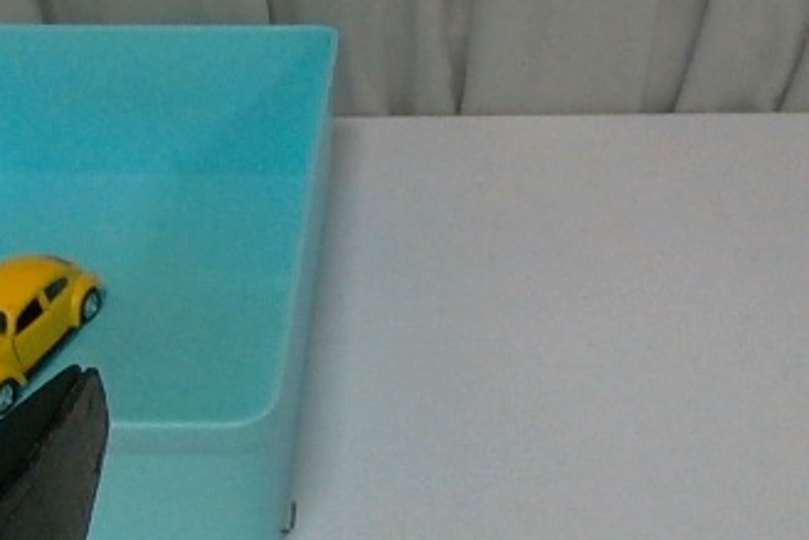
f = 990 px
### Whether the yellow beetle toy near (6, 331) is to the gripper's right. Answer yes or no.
no

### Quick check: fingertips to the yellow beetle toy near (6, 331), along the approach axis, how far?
25.2cm

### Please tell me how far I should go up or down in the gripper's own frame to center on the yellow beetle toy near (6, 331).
20.2cm down

